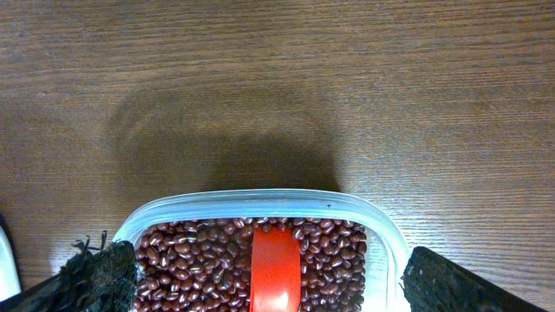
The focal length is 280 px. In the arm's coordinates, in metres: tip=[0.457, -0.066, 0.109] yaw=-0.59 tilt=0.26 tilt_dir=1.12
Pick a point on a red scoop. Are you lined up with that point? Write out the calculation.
Red scoop: pixel (276, 252)
Where the gripper would land: (278, 210)
Error right in the picture: about -0.002 m
Error up in the picture: about -0.033 m
Picture right, in the arm's axes = (cos(yaw), sin(yaw)) = (cos(-0.59), sin(-0.59)) = (0.831, -0.556)
Picture up, in the arm's axes = (-sin(yaw), cos(yaw)) = (0.556, 0.831)
Move = error right * picture right + error up * picture up = -0.002 * (0.831, -0.556) + (-0.033) * (0.556, 0.831) = (-0.020, -0.026) m
Target = tip + move = (0.457, -0.066) + (-0.020, -0.026) = (0.437, -0.092) m
Length of the move = sqrt((-0.020)^2 + (-0.026)^2) = 0.033 m
Lined up (within 0.02 m)? 0.033 >= 0.02, so no
